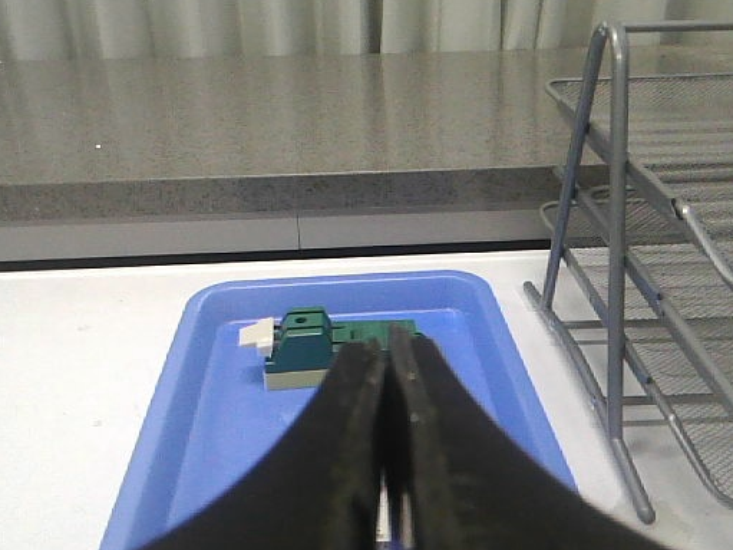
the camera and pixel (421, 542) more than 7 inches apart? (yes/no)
No.

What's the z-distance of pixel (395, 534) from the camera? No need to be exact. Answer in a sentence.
Pixel (395, 534) appears at a camera distance of 4 inches.

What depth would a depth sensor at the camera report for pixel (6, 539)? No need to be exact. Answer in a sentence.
The depth of pixel (6, 539) is 17 inches.

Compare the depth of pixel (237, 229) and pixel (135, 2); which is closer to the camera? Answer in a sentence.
Measured from the camera, the closer of pixel (237, 229) and pixel (135, 2) is pixel (237, 229).

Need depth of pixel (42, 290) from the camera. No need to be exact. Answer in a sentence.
In this image, the depth of pixel (42, 290) is roughly 28 inches.

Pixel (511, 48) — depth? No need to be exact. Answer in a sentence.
The camera is separated from pixel (511, 48) by 48 inches.

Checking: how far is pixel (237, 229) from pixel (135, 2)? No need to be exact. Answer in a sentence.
The straight-line distance between pixel (237, 229) and pixel (135, 2) is 27 inches.

